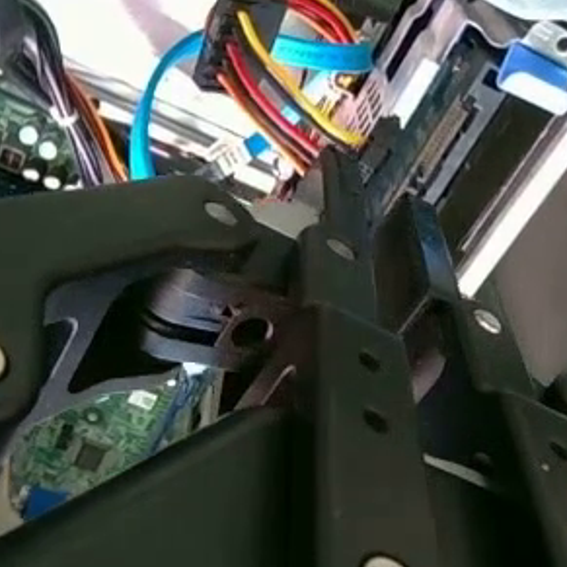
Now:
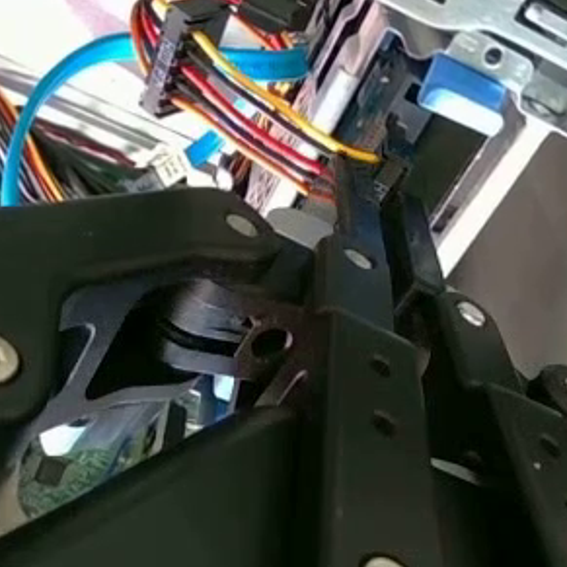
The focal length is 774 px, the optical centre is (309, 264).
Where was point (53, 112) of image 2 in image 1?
[111, 108]
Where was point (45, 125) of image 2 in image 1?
[107, 119]
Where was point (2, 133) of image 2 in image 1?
[80, 123]
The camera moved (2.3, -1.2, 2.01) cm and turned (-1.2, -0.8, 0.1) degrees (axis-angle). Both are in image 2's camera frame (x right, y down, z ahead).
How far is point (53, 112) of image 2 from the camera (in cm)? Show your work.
Same point in image 1: (111, 108)
Lens distortion: small
Corrected for the turn = (111, 108) rotated by (1.2, 0.8, -0.1) degrees = (121, 92)
Shift in x = 121 - 53 = 68 px
Pixels from centre = 121 - 309 = -188 px
Depth = (focal length * move right - pixels from centre * move ahead) / shift = (774 * 2.3 - (-188) * 2.01) / 68 = (1780.2 - (-377.88)) / 68 = 2158.08 / 68 = 31.7 cm
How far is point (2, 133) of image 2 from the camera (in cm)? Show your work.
Same point in image 1: (80, 123)
Lens distortion: small
Corrected for the turn = (80, 123) rotated by (1.2, 0.8, -0.1) degrees = (91, 107)
Shift in x = 91 - 2 = 89 px
Pixels from centre = 91 - 309 = -218 px
Depth = (focal length * move right - pixels from centre * move ahead) / shift = (774 * 2.3 - (-218) * 2.01) / 89 = (1780.2 - (-438.18)) / 89 = 2218.38 / 89 = 24.9 cm
